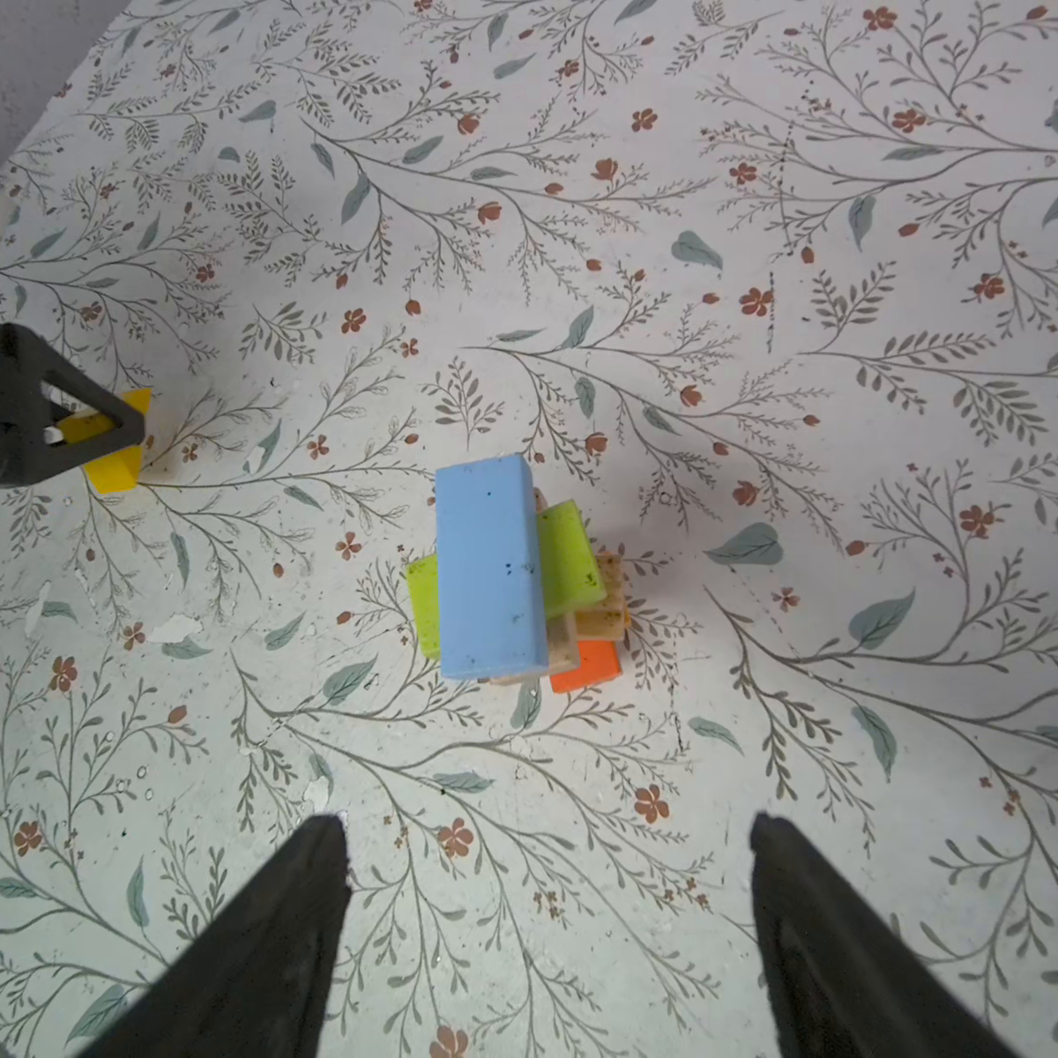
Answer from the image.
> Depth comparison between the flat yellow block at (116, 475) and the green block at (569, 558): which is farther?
flat yellow block
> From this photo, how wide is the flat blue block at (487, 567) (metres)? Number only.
0.030
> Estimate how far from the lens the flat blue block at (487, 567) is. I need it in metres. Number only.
0.173
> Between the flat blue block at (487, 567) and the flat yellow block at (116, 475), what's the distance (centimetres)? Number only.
28.5
